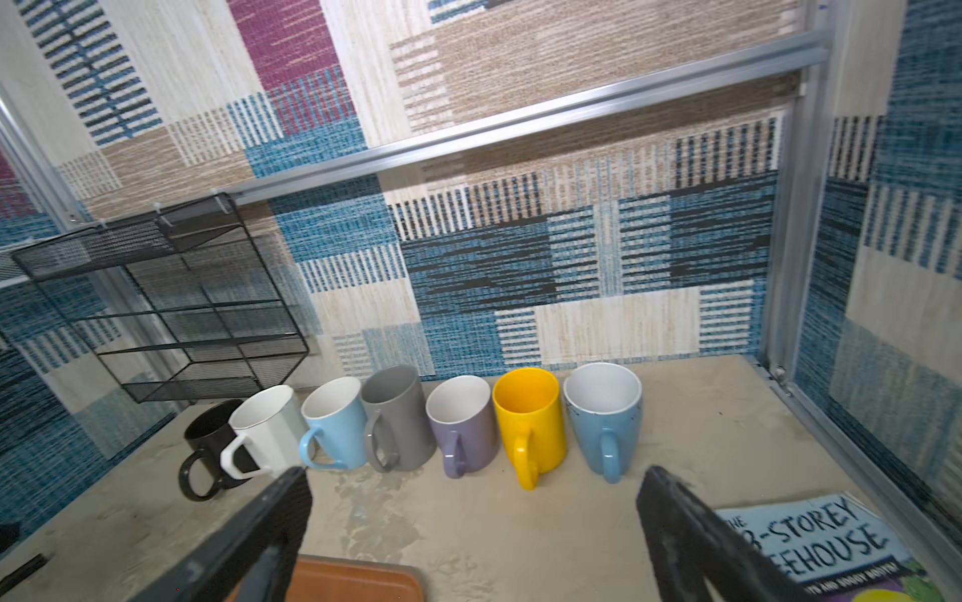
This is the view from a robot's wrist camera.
Q: What is the Euclidean distance from the gripper fingertips to the book located at <812, 543>?
A: around 36.0 centimetres
